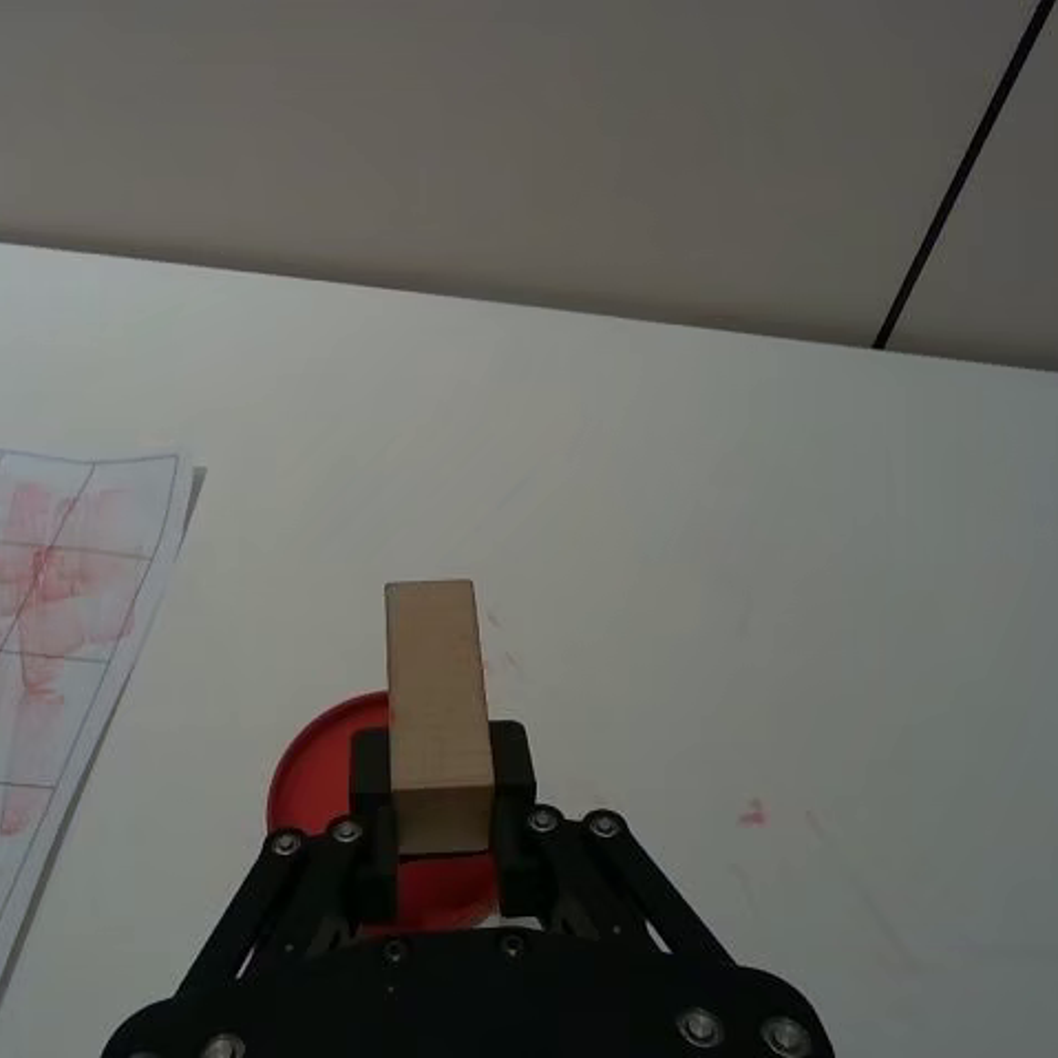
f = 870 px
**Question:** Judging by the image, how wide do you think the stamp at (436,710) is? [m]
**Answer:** 0.017

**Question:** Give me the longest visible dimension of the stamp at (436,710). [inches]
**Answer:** 2.0

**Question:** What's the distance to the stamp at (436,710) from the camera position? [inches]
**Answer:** 6.0

